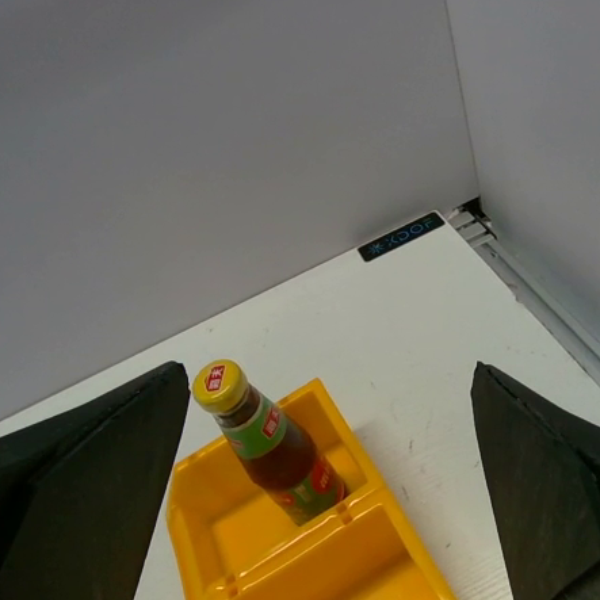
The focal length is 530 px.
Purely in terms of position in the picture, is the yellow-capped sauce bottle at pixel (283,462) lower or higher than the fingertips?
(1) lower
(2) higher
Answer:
1
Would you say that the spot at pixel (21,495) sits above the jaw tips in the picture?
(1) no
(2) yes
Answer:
1
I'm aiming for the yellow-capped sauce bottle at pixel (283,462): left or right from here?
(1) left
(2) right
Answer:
1
